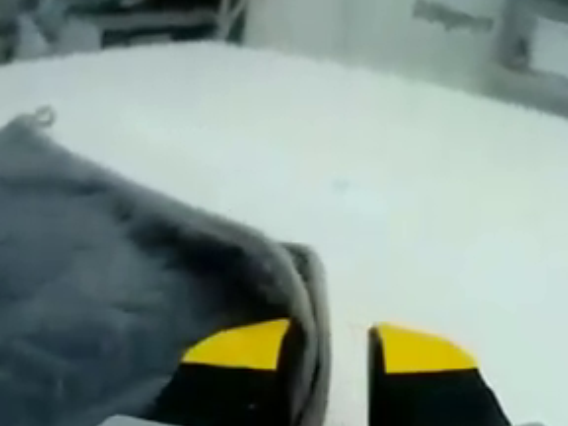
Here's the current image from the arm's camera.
Question: So how far away from us is point (251, 113) in this picture?
Answer: Point (251, 113) sits about 20.3 inches away.

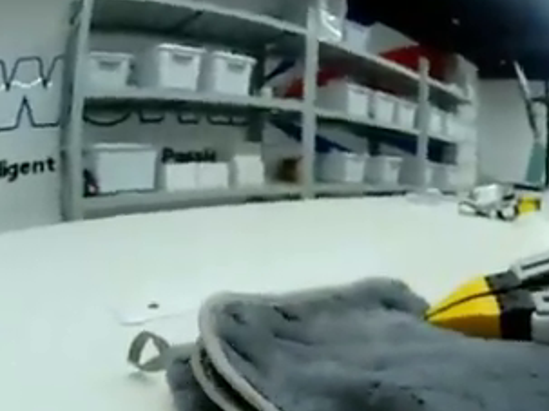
Question: So how far away from us is point (265, 187) in this picture?
Answer: Point (265, 187) sits about 102.3 inches away.

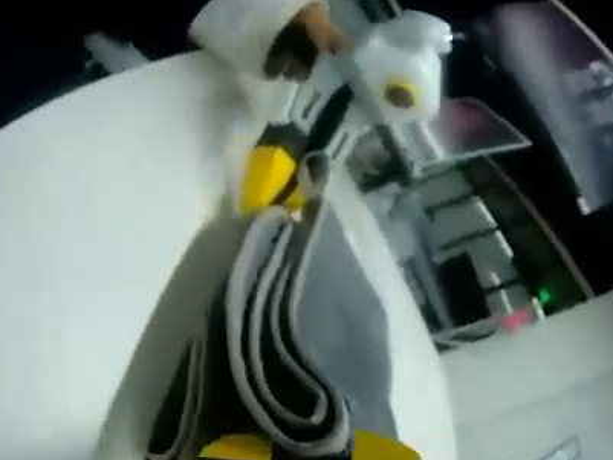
Question: So how far away from us is point (80, 262) in this picture?
Answer: Point (80, 262) sits about 4.0 inches away.

